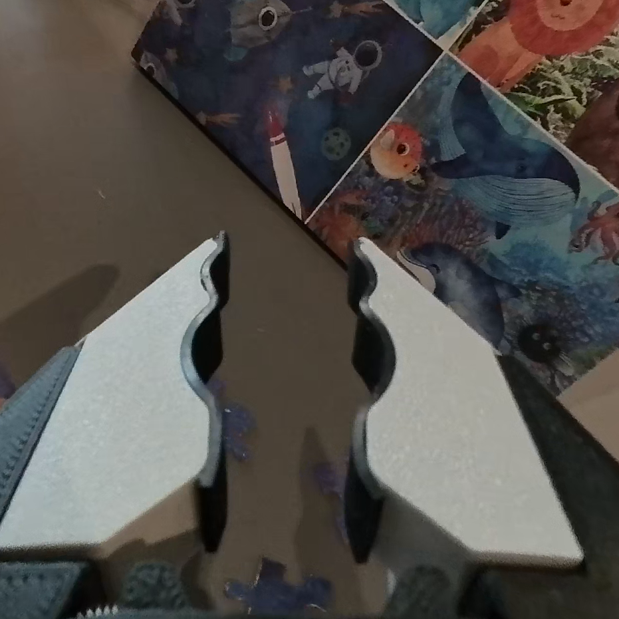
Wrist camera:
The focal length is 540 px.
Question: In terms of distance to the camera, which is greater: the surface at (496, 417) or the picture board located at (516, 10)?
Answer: The picture board located at (516, 10)

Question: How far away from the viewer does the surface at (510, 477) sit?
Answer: 2.9 inches

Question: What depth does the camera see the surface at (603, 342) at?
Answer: 9.8 inches

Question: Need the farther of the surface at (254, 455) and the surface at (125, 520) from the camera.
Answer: The surface at (254, 455)

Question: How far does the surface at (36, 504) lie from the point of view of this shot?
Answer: 2.7 inches

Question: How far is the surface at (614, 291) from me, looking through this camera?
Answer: 9.6 inches

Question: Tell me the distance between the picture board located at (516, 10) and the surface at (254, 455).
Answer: 8.8 inches

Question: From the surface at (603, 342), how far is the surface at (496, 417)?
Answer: 7.8 inches

